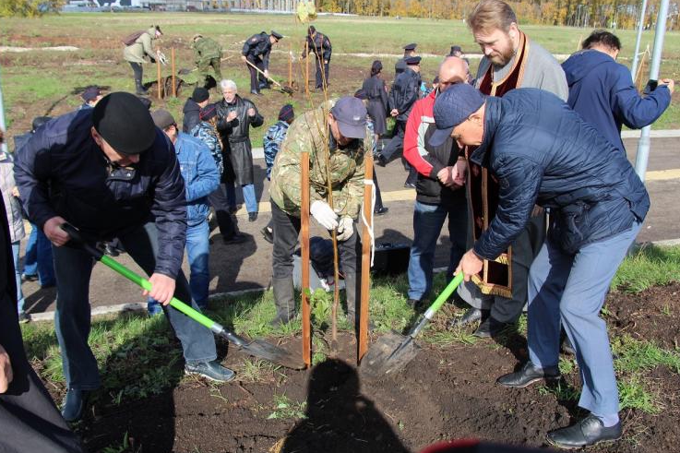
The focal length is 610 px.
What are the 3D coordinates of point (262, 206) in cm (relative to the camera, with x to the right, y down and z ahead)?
(-112, -29, 888)

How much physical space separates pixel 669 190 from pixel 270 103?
30.2ft

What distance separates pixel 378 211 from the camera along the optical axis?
8.42 metres

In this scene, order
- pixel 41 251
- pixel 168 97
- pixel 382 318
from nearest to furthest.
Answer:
1. pixel 382 318
2. pixel 41 251
3. pixel 168 97

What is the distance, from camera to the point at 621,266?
5580 mm

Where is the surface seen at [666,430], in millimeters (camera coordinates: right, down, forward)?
(1752, 1094, 3332)

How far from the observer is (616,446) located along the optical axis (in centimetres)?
327

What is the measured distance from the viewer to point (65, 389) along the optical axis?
3968mm

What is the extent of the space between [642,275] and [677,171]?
653 cm

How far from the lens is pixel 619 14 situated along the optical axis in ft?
249

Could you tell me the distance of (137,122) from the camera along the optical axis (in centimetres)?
295

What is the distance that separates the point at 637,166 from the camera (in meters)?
6.22

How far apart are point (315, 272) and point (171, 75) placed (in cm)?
1387

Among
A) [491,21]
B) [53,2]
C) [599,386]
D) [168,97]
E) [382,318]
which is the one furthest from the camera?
[53,2]

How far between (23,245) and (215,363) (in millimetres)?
4367

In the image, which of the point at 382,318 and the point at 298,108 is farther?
the point at 298,108

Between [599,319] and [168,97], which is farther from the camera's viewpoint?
[168,97]

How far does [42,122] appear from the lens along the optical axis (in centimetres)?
633

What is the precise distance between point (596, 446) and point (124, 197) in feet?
9.44

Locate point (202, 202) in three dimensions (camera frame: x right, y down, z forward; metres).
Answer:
(-1.22, -0.21, 5.42)

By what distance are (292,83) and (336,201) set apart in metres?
13.4

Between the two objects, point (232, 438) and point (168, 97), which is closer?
point (232, 438)

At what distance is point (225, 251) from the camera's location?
7240mm
